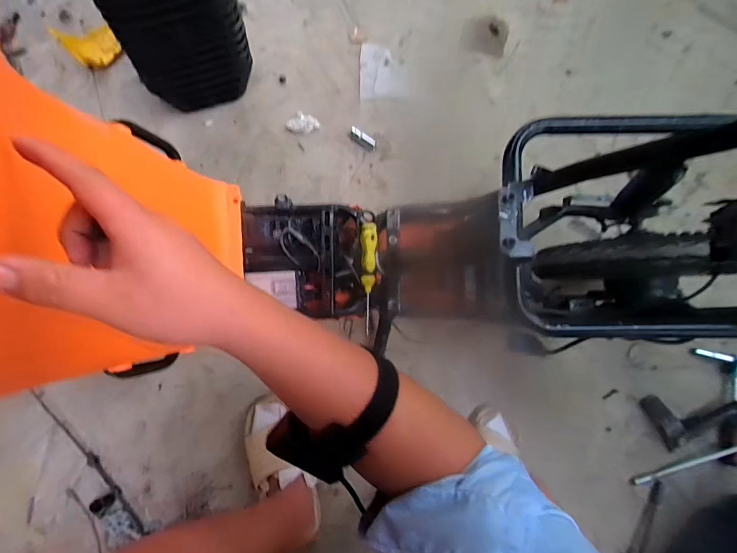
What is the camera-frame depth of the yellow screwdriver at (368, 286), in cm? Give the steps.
Opposite edges: (368, 221), (368, 335)
Real size across the view: about 20.9 cm
Apparent size = 335 - 221 = 114 px
Focal length: about 390 px
Depth = focal length * real size / apparent size = 390 * 20.9 / 114 = 71.5 cm
